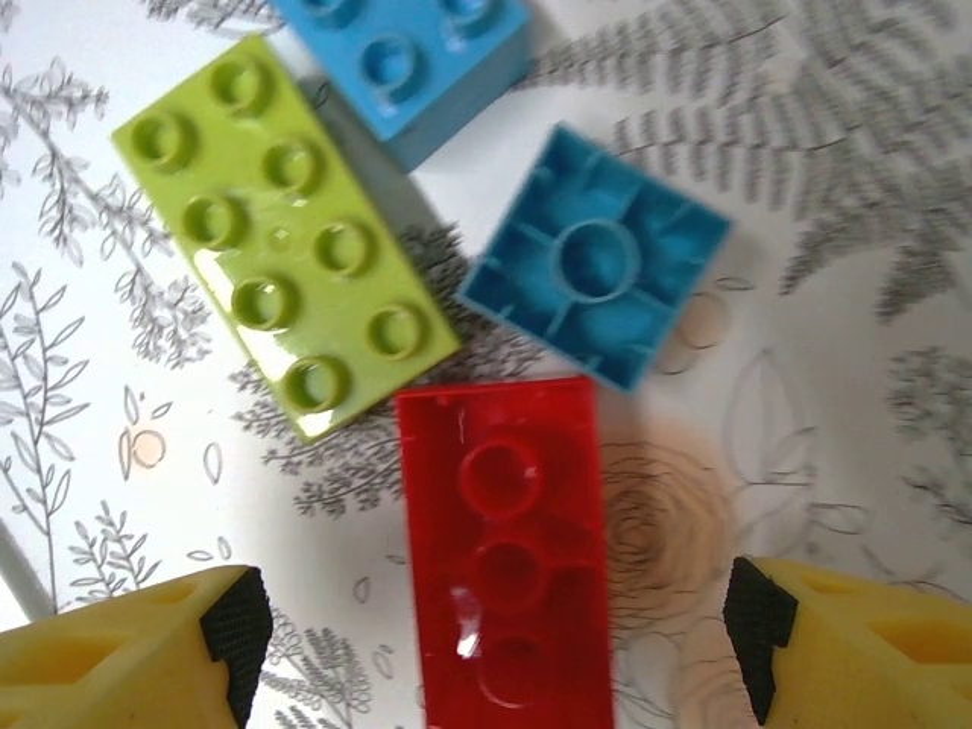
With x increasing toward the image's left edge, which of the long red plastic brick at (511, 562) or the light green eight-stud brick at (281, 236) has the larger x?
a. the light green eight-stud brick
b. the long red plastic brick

a

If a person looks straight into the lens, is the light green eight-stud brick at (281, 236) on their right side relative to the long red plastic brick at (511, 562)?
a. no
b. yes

b

